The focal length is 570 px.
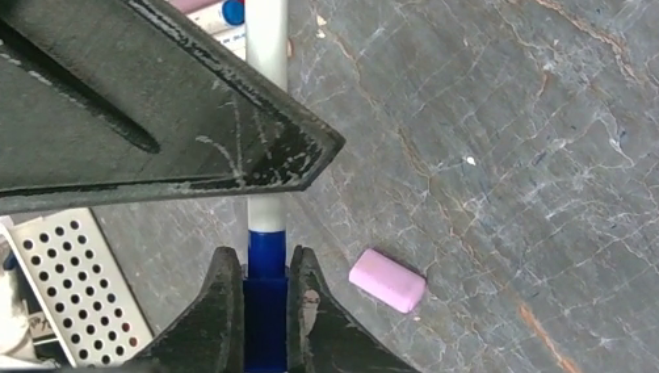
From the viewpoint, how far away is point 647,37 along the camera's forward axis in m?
0.236

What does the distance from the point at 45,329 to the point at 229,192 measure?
0.436m

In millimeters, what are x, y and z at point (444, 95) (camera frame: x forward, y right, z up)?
(290, 56, 46)

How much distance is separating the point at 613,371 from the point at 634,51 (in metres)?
0.153

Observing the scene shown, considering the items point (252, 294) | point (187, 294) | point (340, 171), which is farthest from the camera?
point (187, 294)

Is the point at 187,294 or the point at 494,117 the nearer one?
the point at 494,117

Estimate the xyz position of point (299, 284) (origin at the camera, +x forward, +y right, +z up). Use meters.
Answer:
(0.112, -0.006, -0.019)

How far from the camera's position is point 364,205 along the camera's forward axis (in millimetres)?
339

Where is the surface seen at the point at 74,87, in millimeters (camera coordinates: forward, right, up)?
(108, -51, 20)

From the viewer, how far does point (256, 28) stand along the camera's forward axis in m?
0.121

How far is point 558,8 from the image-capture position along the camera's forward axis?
0.250m

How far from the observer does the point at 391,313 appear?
35.4 cm

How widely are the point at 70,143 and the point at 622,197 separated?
0.235 metres

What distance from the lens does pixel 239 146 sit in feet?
0.392

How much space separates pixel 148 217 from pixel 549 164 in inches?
12.57

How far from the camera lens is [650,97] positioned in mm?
243

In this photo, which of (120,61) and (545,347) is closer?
(120,61)

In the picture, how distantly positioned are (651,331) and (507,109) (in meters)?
0.121

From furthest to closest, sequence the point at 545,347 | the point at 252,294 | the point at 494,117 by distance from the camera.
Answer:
the point at 545,347
the point at 494,117
the point at 252,294

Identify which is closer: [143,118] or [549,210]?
[143,118]

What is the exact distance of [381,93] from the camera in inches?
12.15

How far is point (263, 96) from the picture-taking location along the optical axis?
0.117 m

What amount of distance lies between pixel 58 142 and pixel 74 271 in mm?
410
